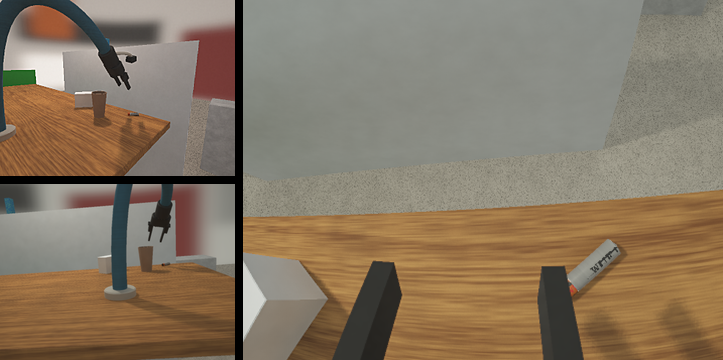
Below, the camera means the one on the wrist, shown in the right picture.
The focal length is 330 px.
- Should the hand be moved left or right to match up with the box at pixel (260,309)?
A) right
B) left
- B
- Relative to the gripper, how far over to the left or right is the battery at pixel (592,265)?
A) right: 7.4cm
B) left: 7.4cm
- A
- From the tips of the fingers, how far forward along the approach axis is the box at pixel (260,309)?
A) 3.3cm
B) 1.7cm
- A
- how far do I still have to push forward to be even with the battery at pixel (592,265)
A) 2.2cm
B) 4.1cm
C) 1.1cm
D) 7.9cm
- D
